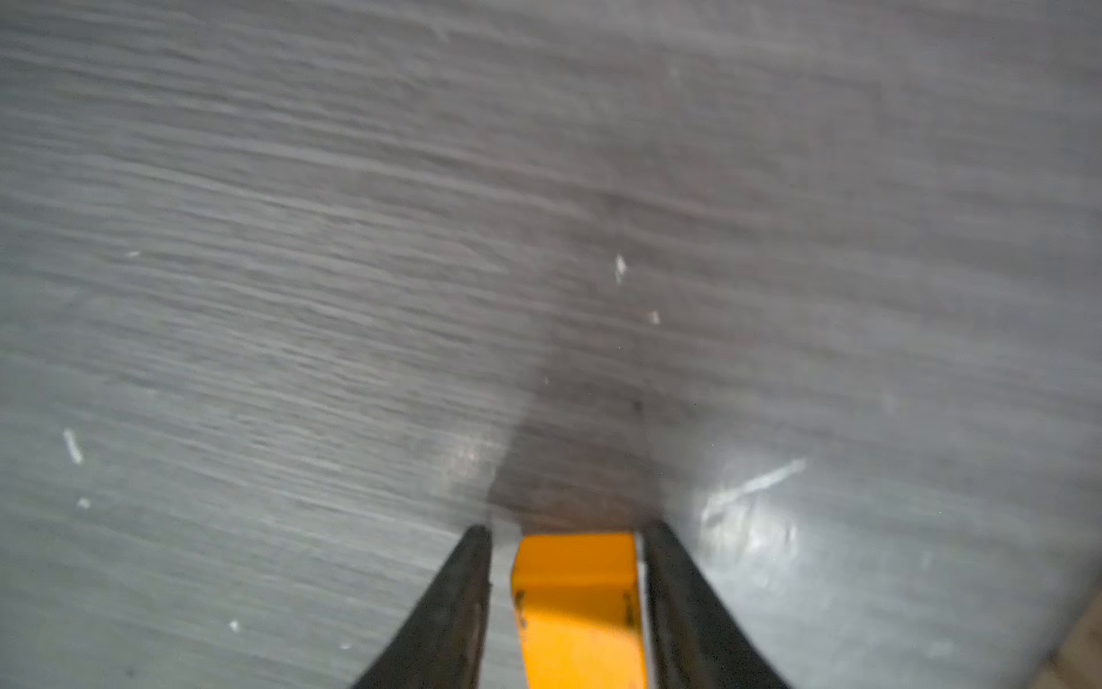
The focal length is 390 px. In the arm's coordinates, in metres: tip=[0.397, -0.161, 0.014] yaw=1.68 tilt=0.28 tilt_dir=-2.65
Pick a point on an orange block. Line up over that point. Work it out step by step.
Orange block: at (575, 575)
Spot straight below the gripper: (560, 552)
Gap right in the image ≈ 0.004 m
Gap up in the image ≈ 0.002 m
Image right, in the arm's axes = (cos(yaw), sin(yaw)) = (cos(1.68), sin(1.68)) = (-0.109, 0.994)
Image up, in the arm's axes = (-sin(yaw), cos(yaw)) = (-0.994, -0.109)
Move = gap right × image right + gap up × image up = 0.004 × (-0.109, 0.994) + 0.002 × (-0.994, -0.109) = (-0.002, 0.004) m
Goal = tip + move = (0.397, -0.161) + (-0.002, 0.004) = (0.395, -0.157) m
Distance to move = √((-0.002)² + 0.004²) = 0.004 m
Lined up before moving (within 0.02 m)? 0.004 < 0.02, so yes
